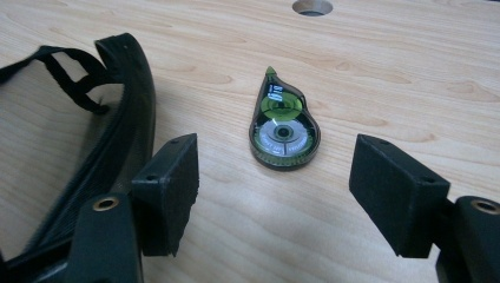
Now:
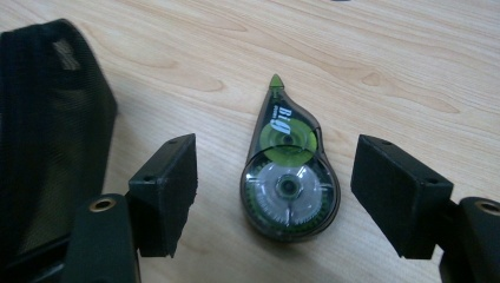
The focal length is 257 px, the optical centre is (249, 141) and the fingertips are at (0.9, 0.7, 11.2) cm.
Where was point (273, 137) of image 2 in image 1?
[271, 104]
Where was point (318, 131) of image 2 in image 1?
[303, 98]
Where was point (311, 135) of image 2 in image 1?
[297, 100]
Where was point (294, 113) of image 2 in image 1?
[284, 89]
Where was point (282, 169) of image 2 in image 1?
[278, 122]
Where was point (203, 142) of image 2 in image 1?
[220, 115]
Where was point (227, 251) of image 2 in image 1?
[243, 180]
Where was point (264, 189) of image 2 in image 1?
[266, 134]
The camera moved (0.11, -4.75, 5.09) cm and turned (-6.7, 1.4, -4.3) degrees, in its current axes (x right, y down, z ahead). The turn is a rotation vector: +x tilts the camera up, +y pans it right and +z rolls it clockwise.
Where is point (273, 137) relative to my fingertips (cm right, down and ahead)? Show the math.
Same point in image 1: (271, 104)
Lens distortion: small
With the camera's turn undone = (271, 104) rotated by (6.7, -1.4, 4.3) degrees = (269, 74)
Parallax in y = 74 - 137 = -63 px
Pixels from centre = 74 - 141 = -67 px
Depth = (focal length * move down - pixels from centre * move ahead) / parallax = (257 * (-4.75) - (-67) * 5.09) / (-63) = (-1220.75 - (-341.03)) / (-63) = -879.72 / (-63) = 14.0 cm
Right of the camera = (x - centre x) * depth / focal length = (273 - 249) * 14.0 / 257 = 1.3 cm
Down from the camera = (y - centre y) * depth / focal length = (137 - 141) * 14.0 / 257 = -0.2 cm
Offset = (right, down, depth) - fingertips = (1.3, -0.2, 14.0) - (0.9, 0.7, 11.2) = (0.4, -0.9, 2.8) cm
If I closed now, would that point be between the fingertips? no
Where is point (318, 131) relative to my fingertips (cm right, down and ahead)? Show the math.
Same point in image 1: (303, 98)
Lens distortion: small
With the camera's turn undone = (303, 98) rotated by (6.7, -1.4, 4.3) degrees = (302, 71)
Parallax in y = 71 - 131 = -60 px
Pixels from centre = 71 - 141 = -70 px
Depth = (focal length * move down - pixels from centre * move ahead) / parallax = (257 * (-4.75) - (-70) * 5.09) / (-60) = (-1220.75 - (-356.3)) / (-60) = -864.45 / (-60) = 14.4 cm
Right of the camera = (x - centre x) * depth / focal length = (318 - 249) * 14.4 / 257 = 3.9 cm
Down from the camera = (y - centre y) * depth / focal length = (131 - 141) * 14.4 / 257 = -0.6 cm
Offset = (right, down, depth) - fingertips = (3.9, -0.6, 14.4) - (0.9, 0.7, 11.2) = (3.0, -1.3, 3.2) cm
If I closed now, would that point be between the fingertips? no
